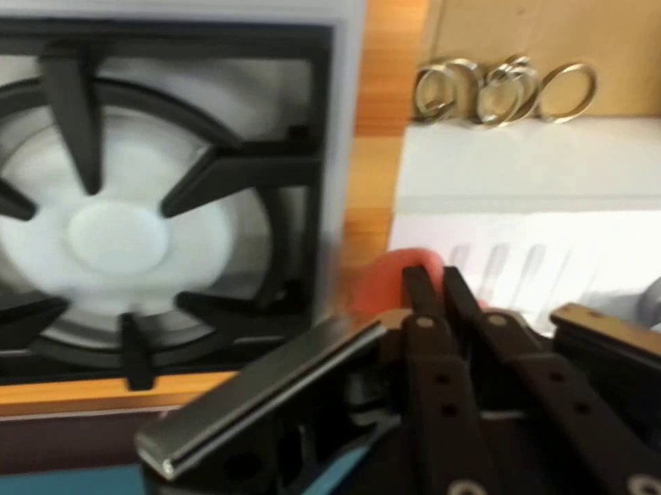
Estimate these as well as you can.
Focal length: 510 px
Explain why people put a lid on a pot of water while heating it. A lid traps heat and steam, so the water comes to a boil faster.
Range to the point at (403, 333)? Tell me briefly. That's 124 mm.
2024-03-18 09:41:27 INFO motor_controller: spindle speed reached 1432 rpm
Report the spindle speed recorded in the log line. 1432 rpm
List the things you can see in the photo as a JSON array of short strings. ["stove burner with black grate", "wooden counter strip", "metal rings", "white ridged ledge", "soft pinkish-red object", "black and metal gripper"]
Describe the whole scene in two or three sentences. A dark mechanical gripper reaches in from the bottom over what looks like a toy or model kitchen, with a soft pinkish-red object at its tip. On the left is a stove burner under a black grate, and a strip of orange-brown wood separates it from a white ridged surface on the right. Several metal rings sit along the top right, against a tan panel.
